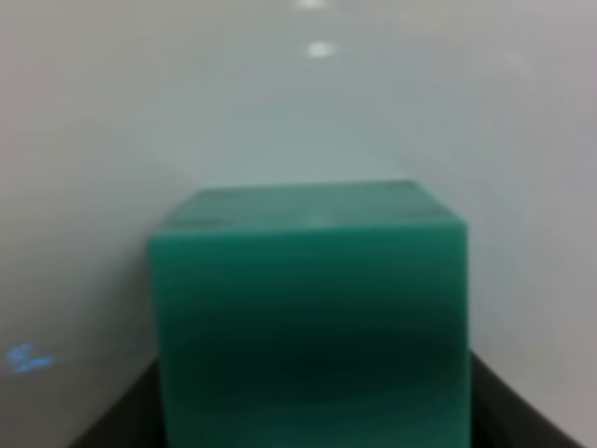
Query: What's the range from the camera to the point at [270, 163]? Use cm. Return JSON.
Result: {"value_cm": 12.1}
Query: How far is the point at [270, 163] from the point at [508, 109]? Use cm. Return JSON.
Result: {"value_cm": 4.6}
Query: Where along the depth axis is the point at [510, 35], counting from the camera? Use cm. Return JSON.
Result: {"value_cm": 11.9}
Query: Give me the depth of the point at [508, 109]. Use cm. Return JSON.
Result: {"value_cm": 12.2}
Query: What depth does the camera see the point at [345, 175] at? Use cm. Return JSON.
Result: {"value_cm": 12.3}
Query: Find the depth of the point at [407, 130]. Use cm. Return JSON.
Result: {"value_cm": 12.2}
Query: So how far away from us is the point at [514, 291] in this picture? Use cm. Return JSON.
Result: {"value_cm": 13.0}
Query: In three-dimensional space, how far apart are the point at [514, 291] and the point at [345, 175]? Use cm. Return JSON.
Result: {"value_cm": 4.3}
